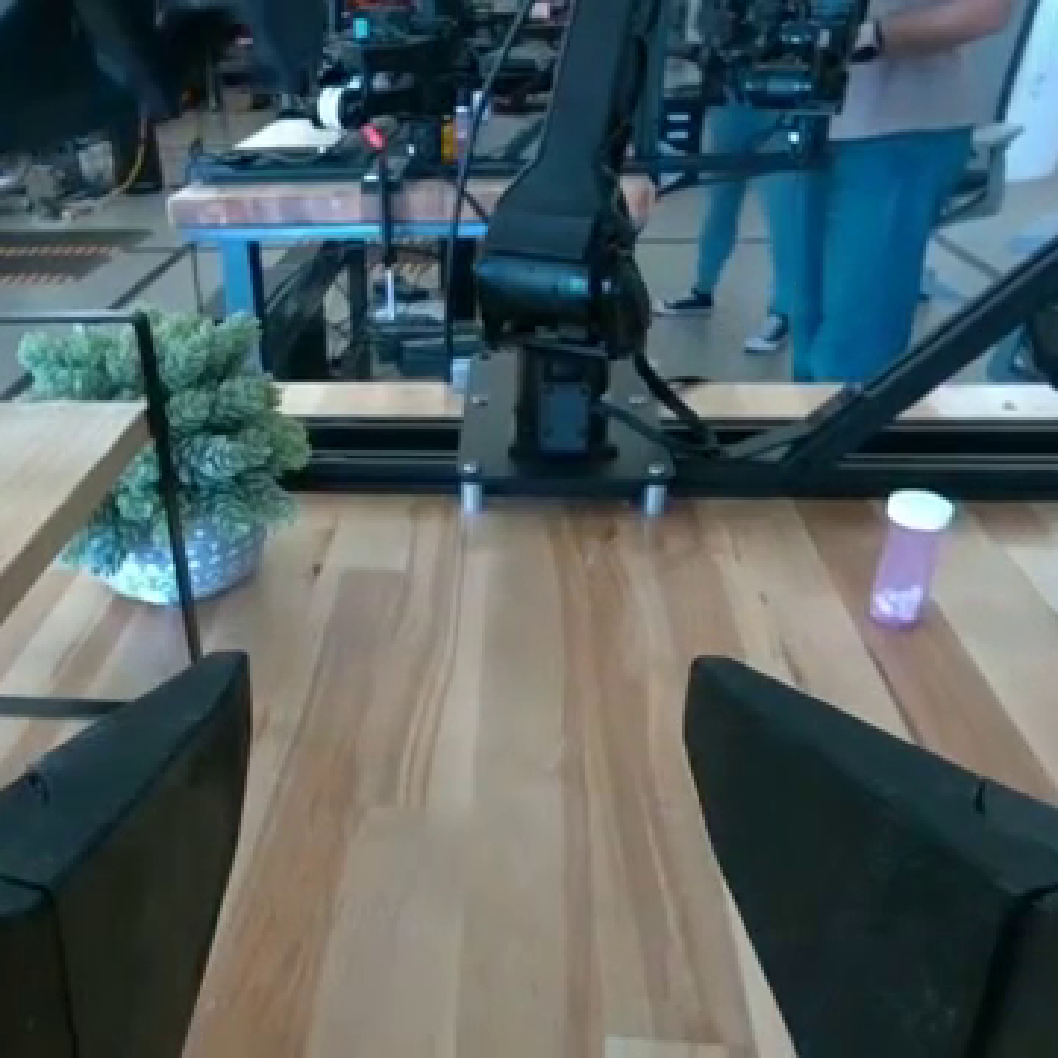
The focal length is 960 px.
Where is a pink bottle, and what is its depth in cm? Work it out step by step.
Location: (918, 512)
Edges: (898, 628), (923, 492)
Size in the image = √((923 - 898)² + (628 - 492)²) = 138 px
Physical size ≈ 6.6 cm
Depth = focal length × physical size / size in the image = 960 × 6.6 / 138 = 45.9 cm
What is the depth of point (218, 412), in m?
0.434
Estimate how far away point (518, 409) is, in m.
0.586
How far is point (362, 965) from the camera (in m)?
0.307
